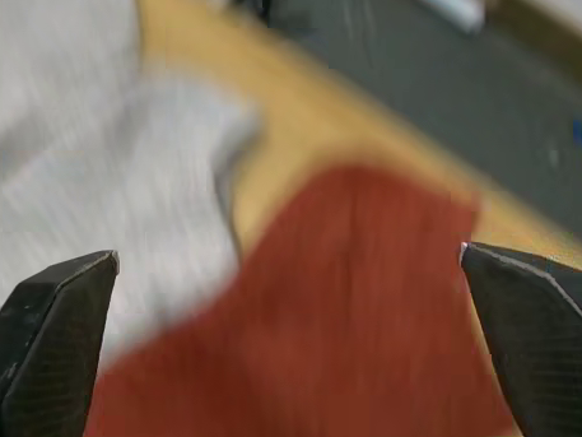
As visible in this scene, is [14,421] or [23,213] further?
[23,213]

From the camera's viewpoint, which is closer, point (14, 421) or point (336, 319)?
point (14, 421)

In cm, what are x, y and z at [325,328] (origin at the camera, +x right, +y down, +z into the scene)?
(1.2, 3.8, 17.4)

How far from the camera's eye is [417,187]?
192mm

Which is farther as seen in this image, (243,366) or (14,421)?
(243,366)

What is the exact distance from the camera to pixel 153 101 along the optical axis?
0.20 metres

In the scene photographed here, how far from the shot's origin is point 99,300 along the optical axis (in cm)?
9.2

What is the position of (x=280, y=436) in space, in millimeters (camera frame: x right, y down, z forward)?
(-3, 70, 162)

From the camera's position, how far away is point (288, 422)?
16.3 cm

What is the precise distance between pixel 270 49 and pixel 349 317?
117 millimetres

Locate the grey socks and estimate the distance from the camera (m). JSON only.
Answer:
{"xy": [31, 161], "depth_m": 0.183}

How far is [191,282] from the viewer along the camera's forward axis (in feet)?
0.57

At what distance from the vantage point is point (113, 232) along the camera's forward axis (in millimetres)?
175

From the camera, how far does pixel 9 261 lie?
168 mm

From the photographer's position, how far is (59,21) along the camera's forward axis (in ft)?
0.68

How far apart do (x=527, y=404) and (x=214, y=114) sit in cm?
15.0

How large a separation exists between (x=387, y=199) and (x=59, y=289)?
0.451ft

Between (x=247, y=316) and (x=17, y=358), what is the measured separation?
11.4 cm
